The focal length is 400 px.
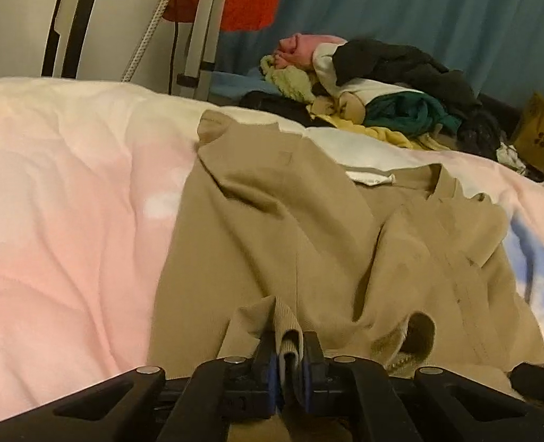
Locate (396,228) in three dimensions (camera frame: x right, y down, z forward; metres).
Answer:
(0.076, 0.004, 0.236)

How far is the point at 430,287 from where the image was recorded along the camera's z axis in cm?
20.7

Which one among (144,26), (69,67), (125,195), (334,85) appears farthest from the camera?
(144,26)

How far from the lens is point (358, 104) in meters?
1.04

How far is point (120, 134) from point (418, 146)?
95.6 centimetres

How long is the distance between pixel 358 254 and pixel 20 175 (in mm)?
235

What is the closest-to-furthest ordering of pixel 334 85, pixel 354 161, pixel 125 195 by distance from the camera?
pixel 125 195 → pixel 354 161 → pixel 334 85

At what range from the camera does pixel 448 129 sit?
110.5cm

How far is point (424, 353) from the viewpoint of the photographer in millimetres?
174

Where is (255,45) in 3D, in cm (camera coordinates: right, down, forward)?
(-6.6, -63.1, 133.7)

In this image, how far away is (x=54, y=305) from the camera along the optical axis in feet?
0.57

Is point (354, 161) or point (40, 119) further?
point (354, 161)

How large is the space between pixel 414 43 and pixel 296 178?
1.43 metres

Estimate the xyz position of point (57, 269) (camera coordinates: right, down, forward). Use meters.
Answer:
(-0.116, 0.024, 0.191)

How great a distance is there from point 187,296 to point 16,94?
32.4 centimetres

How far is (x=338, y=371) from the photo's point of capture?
0.10 meters

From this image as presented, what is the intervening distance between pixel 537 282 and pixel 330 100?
2.938 feet

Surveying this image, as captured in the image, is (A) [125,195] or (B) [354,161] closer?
(A) [125,195]

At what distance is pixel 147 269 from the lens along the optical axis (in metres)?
0.21

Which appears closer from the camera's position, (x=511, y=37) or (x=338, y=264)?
(x=338, y=264)

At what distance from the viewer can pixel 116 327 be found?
17.8 centimetres

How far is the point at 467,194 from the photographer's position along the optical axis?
0.42 meters

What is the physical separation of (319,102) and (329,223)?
962mm
